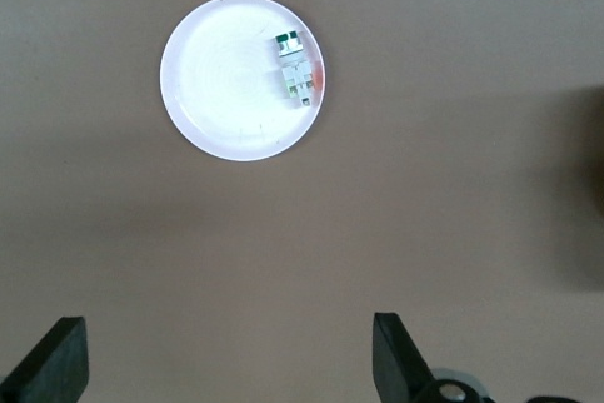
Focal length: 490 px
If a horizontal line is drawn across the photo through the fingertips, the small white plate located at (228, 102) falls above it.
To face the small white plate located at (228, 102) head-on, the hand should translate 3.2 centimeters left and 7.3 centimeters up.
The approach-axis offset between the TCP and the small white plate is 40.4 centimeters.
